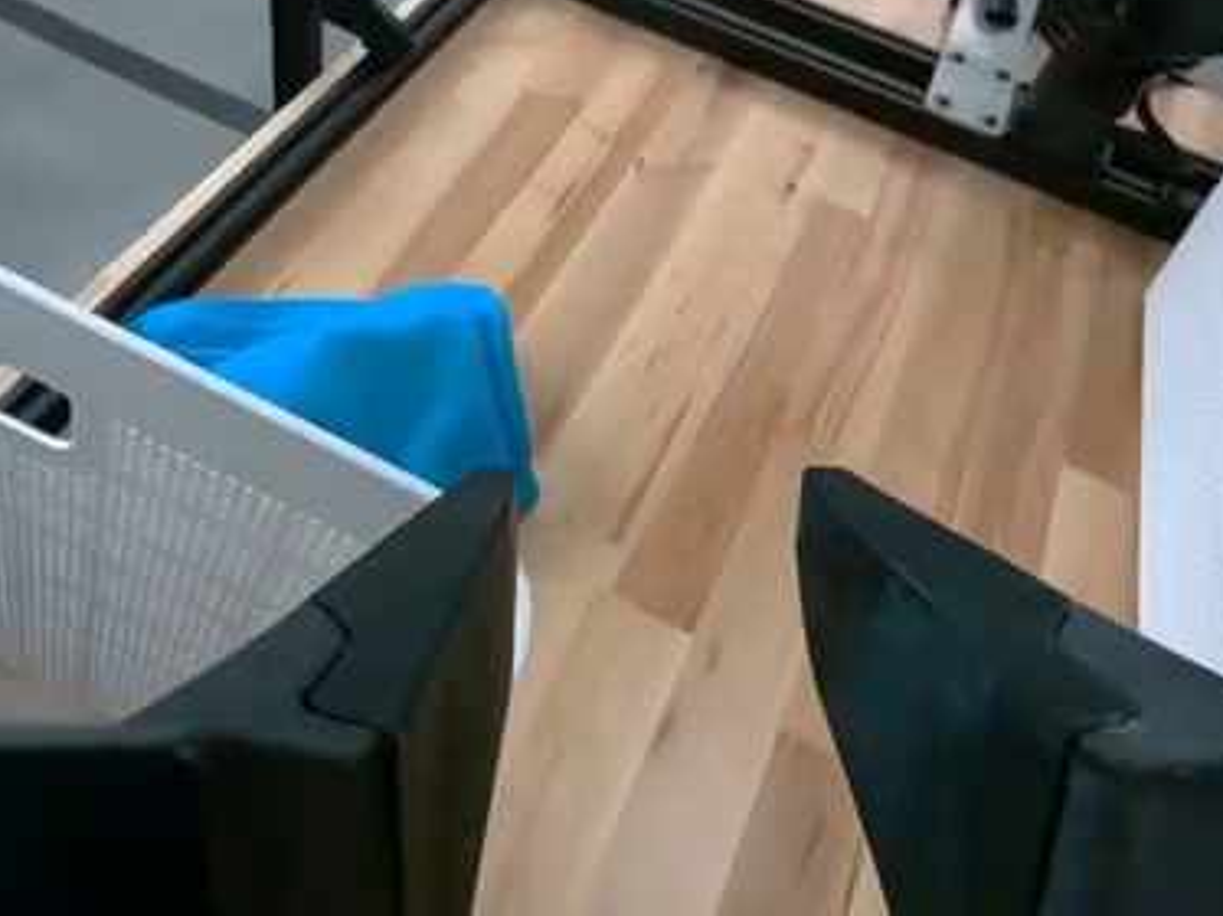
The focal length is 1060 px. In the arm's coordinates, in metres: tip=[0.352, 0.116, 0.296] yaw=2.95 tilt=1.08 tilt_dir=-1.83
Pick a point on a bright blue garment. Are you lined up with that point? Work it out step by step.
Bright blue garment: pixel (367, 377)
Going straight down, the gripper lands: below the picture
Offset right in the picture ≈ -0.064 m
Offset up in the picture ≈ 0.213 m
Picture right, in the arm's axes = (cos(yaw), sin(yaw)) = (cos(2.95), sin(2.95)) = (-0.982, 0.190)
Picture up, in the arm's axes = (-sin(yaw), cos(yaw)) = (-0.190, -0.982)
Move = offset right × picture right + offset up × picture up = -0.064 × (-0.982, 0.190) + 0.213 × (-0.190, -0.982) = (0.022, -0.221) m
Goal = tip + move = (0.352, 0.116) + (0.022, -0.221) = (0.374, -0.105) m
Distance to move = √(0.022² + (-0.221)²) = 0.222 m
Lined up (within 0.02 m)? 0.222 ≥ 0.02, so no
